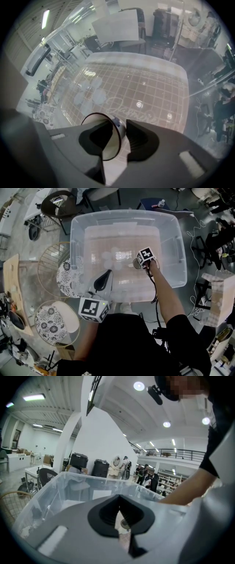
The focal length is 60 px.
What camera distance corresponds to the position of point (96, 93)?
0.214m

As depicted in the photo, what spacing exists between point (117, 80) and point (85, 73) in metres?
0.207

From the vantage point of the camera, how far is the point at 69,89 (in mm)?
276

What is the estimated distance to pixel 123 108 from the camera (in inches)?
6.70

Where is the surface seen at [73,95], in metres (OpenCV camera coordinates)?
(-0.247, 0.018, 0.247)

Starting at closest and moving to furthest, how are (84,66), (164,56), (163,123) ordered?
1. (163,123)
2. (164,56)
3. (84,66)

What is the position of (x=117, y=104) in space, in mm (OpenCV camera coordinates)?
(-4, 43, 179)

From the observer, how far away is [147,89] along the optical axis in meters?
0.174

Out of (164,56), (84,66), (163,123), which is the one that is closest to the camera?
(163,123)

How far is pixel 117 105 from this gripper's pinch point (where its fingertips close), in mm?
72

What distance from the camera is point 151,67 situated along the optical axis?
0.201 meters

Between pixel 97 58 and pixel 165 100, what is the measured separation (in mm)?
412

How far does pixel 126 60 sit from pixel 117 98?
191 mm

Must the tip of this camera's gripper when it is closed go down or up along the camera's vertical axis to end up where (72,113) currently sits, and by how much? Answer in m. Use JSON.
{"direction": "down", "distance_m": 0.048}

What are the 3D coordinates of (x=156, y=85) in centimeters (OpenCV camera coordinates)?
(13.2, -2.2, 17.0)

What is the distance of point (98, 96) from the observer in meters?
0.208

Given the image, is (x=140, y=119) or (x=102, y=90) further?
(x=102, y=90)

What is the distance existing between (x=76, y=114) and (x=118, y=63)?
1.015 feet

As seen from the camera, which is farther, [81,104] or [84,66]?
[84,66]

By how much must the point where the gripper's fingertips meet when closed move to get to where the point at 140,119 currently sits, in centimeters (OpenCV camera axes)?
(6.9, 2.9, 4.1)

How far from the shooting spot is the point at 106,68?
254mm

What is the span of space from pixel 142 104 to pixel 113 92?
4.20 inches

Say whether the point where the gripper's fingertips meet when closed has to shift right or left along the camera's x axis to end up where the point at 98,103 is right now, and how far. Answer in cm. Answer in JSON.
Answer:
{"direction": "left", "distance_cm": 7.0}

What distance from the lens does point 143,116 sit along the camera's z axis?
14.8 centimetres

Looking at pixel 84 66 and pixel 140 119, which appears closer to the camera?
pixel 140 119

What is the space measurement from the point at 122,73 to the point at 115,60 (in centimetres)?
9.8

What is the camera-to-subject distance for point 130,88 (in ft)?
0.621
